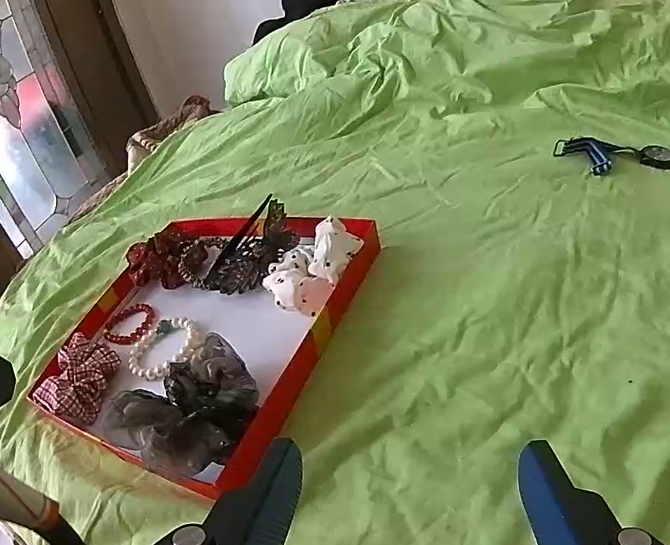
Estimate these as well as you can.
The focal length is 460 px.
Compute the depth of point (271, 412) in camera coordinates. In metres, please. ~0.27 m.
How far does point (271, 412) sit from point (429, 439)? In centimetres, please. ~10 cm.
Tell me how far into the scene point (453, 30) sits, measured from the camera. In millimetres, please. ~582 mm.
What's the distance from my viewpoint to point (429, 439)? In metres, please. ~0.24 m.
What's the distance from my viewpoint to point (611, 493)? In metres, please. ~0.18 m.
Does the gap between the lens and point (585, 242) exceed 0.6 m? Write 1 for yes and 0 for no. 0
